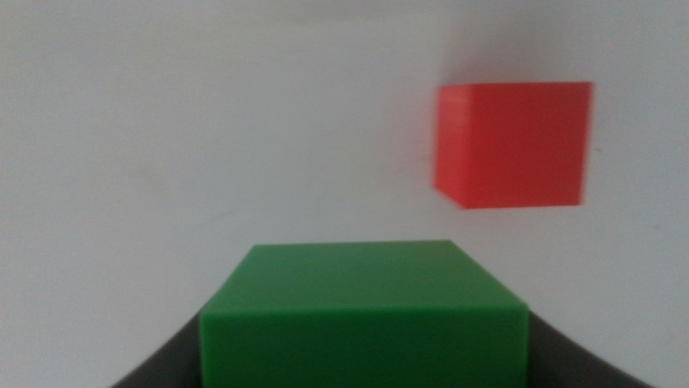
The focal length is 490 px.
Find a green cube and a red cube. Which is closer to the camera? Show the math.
Green cube: at (364, 317), depth ≈ 9.3 cm
Red cube: at (515, 144), depth ≈ 18.2 cm
Depths: 9.3 < 18.2
Closer to the camera: green cube
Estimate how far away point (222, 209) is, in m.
0.228
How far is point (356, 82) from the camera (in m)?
0.222
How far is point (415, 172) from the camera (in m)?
0.232
